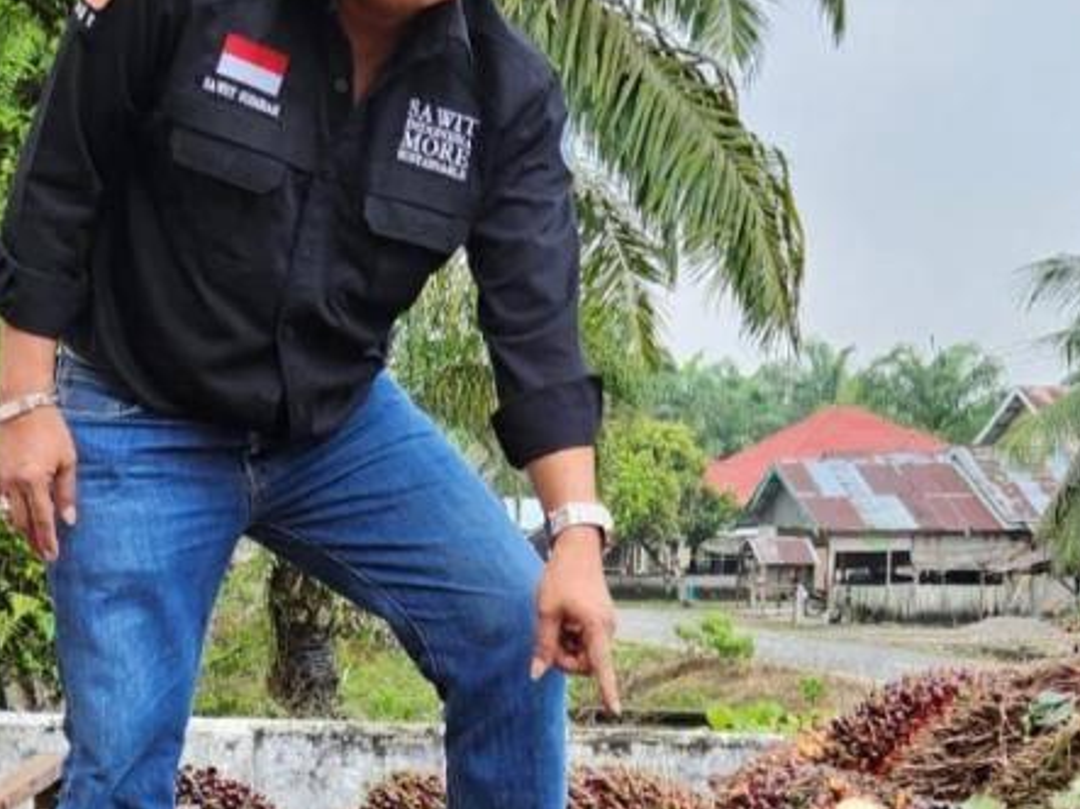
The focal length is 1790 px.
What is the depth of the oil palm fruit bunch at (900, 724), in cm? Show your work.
Opposite edges: (849, 771), (952, 670)
Physical size ~ 28.0 cm
Apparent size = sqrt((952 - 849)**2 + (771 - 670)**2) = 144 px
Depth = focal length * physical size / apparent size = 1790 * 28.0 / 144 = 348.1 cm
